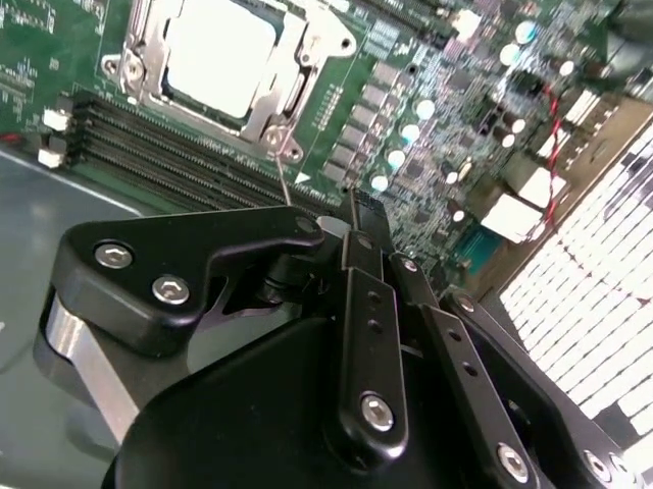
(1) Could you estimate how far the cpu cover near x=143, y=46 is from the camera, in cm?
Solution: It's 17.7 cm away.
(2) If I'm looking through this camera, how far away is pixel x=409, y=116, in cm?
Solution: About 19.1 cm from the camera.
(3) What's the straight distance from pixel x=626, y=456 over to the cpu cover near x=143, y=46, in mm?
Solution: About 217 mm, straight-line.
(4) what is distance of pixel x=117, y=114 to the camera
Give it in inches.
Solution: I'd estimate 7.7 in.
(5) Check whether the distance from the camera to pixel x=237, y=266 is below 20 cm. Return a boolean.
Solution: true
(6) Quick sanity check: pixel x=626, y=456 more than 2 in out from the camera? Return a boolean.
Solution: true
